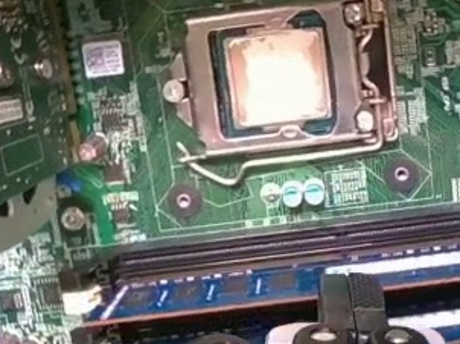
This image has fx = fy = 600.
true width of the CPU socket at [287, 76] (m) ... 0.052
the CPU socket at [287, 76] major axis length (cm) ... 7.3
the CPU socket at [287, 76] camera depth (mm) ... 196
